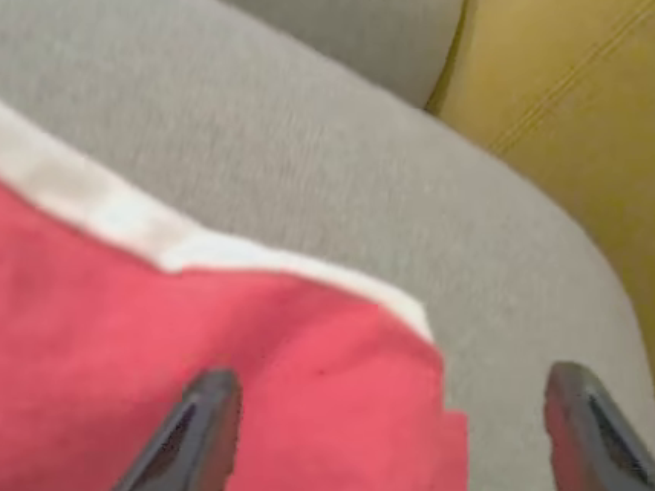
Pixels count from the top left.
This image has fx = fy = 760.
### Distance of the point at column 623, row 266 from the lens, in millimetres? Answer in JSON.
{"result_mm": 448}

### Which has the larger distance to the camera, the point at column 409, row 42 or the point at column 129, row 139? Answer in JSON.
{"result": "point at column 409, row 42"}

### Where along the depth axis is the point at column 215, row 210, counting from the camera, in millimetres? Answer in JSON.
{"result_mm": 239}

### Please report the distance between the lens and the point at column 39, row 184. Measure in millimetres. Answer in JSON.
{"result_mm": 202}

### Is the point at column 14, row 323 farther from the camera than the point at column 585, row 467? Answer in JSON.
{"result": true}

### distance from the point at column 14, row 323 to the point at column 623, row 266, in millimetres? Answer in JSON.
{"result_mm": 371}

